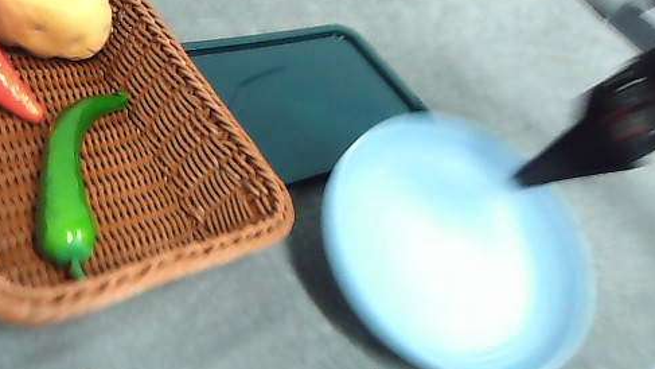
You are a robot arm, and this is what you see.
<question>Suppose the planner flips the frame vertically. Which side, right or left, holds the green pepper at [65, 217]?</question>
<answer>Left</answer>
<question>For the blue plate at [460, 264] to come late in a sideways sweep across the picture, which side should the sweep start on, left or right?</question>
<answer>Left</answer>
